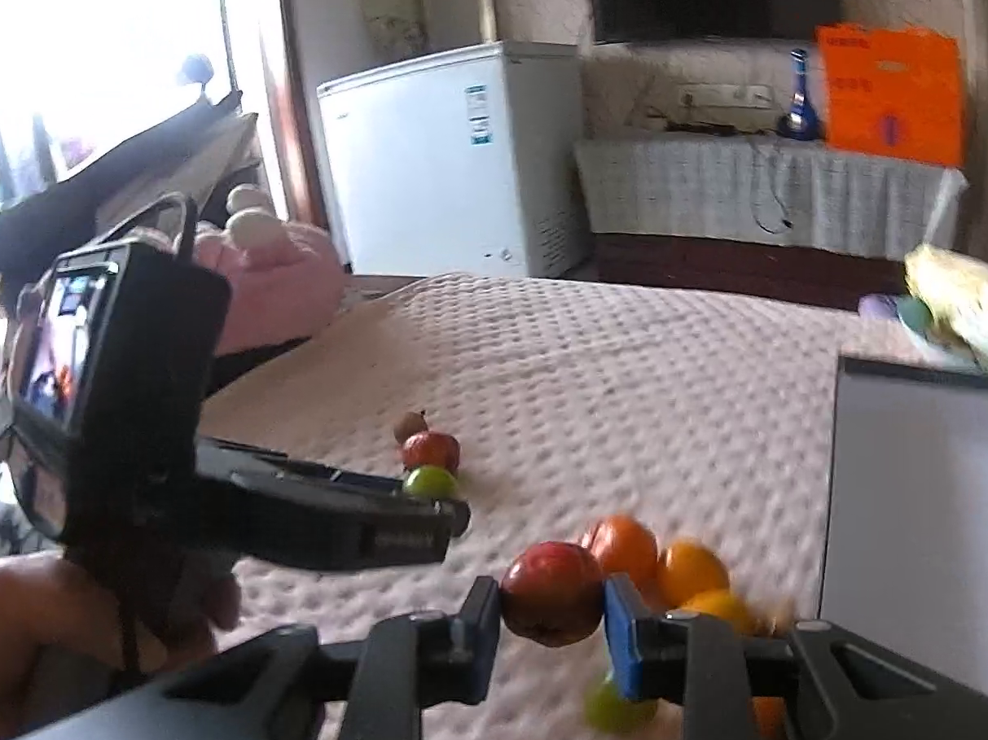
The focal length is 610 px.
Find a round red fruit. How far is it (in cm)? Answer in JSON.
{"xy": [553, 603], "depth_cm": 13.4}
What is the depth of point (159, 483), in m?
0.125
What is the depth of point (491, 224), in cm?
189.8
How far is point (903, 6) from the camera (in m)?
1.327
